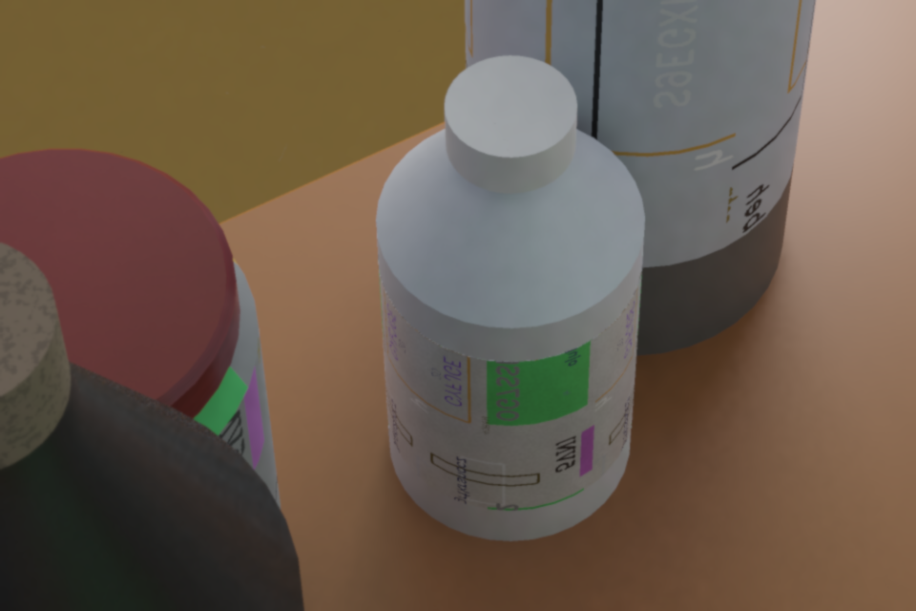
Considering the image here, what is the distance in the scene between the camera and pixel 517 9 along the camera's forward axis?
65.8 centimetres

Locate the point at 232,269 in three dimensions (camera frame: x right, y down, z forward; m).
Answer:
(-0.049, -0.008, 0.595)

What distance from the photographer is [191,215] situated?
60.2 centimetres

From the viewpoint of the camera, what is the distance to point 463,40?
2.033 meters

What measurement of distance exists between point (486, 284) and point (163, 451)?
8.97 inches

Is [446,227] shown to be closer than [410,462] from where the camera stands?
Yes

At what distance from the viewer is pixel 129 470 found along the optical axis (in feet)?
1.328

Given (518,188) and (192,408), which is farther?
(518,188)

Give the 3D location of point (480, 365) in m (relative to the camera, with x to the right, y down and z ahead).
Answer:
(0.005, 0.014, 0.654)

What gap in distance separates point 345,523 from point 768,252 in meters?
0.136

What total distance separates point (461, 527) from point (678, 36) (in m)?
0.148

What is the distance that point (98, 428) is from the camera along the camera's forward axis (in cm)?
40.0

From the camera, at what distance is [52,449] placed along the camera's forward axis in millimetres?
387

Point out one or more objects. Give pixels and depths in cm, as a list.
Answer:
- bottle (510, 307): 63.9 cm

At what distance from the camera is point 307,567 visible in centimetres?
71.3

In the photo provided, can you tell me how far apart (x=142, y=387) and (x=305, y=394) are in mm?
171

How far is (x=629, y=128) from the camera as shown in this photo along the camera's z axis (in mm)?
673

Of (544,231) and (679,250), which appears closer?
(544,231)
